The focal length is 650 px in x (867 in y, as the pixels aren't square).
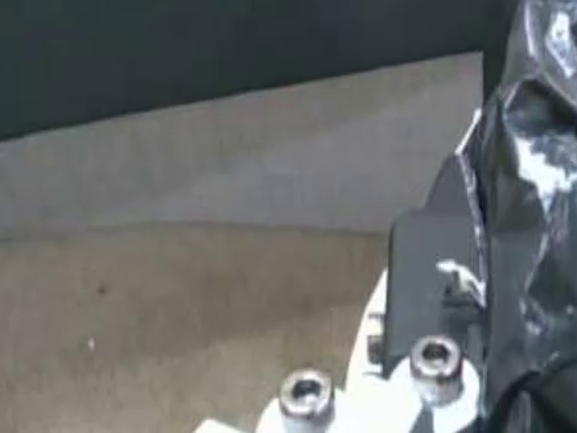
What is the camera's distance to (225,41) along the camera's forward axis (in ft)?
1.312

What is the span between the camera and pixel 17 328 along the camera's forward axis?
61.1cm

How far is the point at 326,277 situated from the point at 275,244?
5.8cm

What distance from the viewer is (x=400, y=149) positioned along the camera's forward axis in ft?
1.735

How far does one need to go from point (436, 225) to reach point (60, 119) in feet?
1.189

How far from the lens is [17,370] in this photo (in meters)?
0.588

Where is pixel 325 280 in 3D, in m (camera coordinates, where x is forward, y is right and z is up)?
(0.590, 0.035, -0.044)

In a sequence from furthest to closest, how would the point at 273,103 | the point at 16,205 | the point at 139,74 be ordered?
the point at 16,205 → the point at 273,103 → the point at 139,74

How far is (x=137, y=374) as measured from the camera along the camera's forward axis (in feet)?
1.867

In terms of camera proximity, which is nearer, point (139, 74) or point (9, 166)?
point (139, 74)

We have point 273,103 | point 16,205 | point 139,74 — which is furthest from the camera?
point 16,205

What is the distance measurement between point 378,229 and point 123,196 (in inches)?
9.29

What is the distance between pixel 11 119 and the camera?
1.418 feet

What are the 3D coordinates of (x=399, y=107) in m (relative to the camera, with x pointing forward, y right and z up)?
(0.499, 0.087, 0.064)

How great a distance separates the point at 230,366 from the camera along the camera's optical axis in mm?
560

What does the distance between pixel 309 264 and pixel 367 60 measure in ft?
0.714

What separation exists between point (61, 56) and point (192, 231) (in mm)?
255

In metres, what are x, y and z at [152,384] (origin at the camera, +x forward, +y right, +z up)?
(0.561, -0.109, -0.104)

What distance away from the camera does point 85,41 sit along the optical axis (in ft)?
1.294

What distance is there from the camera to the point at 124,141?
0.584 m

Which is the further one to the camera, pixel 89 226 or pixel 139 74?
pixel 89 226

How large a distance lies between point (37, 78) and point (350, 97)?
218 millimetres
